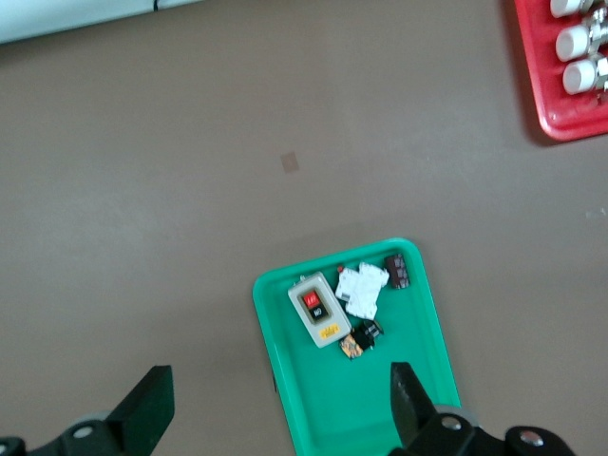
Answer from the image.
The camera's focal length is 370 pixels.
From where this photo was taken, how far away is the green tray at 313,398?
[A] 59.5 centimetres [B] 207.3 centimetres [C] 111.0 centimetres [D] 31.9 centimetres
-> A
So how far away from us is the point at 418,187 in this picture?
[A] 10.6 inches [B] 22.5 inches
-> B
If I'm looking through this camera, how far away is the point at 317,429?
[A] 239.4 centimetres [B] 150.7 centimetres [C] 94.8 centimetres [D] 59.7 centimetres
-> D
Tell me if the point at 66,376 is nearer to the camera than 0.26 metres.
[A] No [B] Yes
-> A
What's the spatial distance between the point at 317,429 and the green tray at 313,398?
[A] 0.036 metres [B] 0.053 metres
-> B
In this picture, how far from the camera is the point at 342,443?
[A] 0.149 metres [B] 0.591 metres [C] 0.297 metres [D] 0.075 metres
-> B
